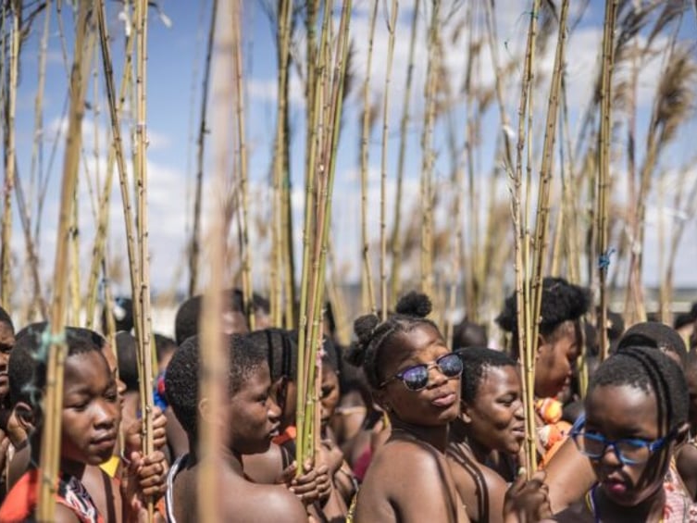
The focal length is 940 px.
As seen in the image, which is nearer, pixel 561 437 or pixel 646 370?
pixel 646 370

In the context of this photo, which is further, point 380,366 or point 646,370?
point 380,366

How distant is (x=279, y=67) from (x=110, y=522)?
80.3 inches

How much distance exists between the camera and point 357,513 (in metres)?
2.22

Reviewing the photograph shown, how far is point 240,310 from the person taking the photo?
3975 mm

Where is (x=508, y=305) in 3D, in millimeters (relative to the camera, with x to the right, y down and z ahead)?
(622, 169, 3646)

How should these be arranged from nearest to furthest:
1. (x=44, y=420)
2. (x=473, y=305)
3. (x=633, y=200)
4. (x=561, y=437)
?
(x=44, y=420) < (x=561, y=437) < (x=633, y=200) < (x=473, y=305)

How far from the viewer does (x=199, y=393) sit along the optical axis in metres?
2.23

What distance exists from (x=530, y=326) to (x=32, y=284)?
2.82 m

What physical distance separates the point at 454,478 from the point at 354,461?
1.48m

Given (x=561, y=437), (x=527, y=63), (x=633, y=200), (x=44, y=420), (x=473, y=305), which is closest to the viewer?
(x=44, y=420)

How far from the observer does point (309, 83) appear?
11.8 feet

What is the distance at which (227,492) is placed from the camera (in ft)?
6.86

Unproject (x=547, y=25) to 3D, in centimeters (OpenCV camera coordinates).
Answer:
(94, -111, 442)

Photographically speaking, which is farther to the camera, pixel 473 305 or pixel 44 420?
pixel 473 305

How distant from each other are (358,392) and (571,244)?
51.7 inches

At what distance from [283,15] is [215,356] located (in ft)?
7.95

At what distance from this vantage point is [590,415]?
1.82m

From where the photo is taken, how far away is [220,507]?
6.78ft

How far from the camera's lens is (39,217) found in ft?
12.9

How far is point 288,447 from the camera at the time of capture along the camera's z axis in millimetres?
2904

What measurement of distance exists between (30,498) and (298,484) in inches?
26.1

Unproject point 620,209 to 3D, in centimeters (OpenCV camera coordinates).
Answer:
(205, -39, 705)
